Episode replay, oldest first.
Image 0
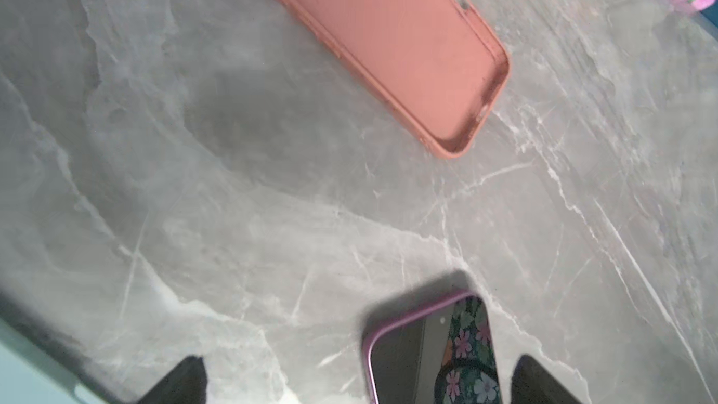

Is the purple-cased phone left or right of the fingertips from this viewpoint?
right
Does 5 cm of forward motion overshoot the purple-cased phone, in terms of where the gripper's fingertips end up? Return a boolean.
false
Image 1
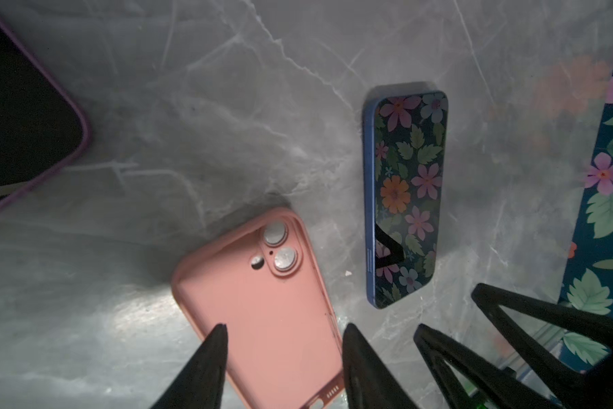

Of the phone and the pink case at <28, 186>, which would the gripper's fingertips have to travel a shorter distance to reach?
the pink case
